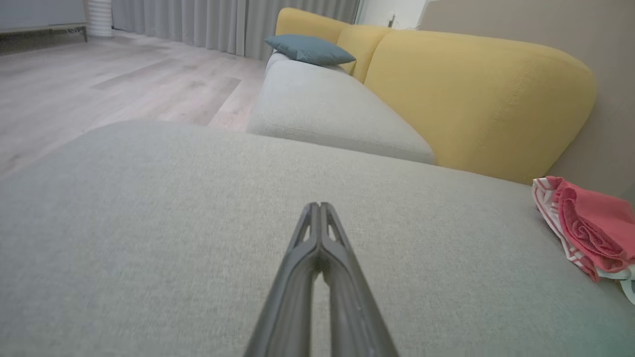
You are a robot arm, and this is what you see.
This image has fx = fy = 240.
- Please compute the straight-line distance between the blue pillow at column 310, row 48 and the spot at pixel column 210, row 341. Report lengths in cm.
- Roughly 172.2 centimetres in a straight line.
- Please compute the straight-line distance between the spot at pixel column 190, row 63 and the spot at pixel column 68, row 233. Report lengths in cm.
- Roughly 261.4 centimetres in a straight line.
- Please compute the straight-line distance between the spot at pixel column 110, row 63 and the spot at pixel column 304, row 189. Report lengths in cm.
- Roughly 233.6 centimetres in a straight line.
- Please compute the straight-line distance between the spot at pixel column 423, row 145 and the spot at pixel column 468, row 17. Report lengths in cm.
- Roughly 95.8 centimetres in a straight line.
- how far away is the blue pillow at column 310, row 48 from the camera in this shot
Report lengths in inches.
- Its depth is about 61.2 inches.
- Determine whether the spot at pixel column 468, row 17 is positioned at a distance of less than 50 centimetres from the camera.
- No
